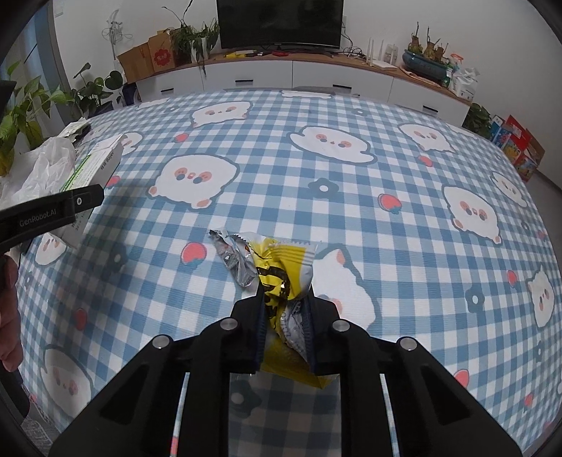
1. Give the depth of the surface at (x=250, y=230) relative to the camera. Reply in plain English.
I'd say 18.7 cm.
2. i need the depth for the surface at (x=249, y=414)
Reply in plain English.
Roughly 10.7 cm from the viewpoint.
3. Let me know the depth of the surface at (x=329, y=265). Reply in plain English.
Around 16.8 cm.
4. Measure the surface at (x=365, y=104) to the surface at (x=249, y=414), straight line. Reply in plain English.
Best guess: 45.0 cm.
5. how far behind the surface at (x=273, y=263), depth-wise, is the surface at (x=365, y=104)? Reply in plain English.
Something like 22.8 cm.
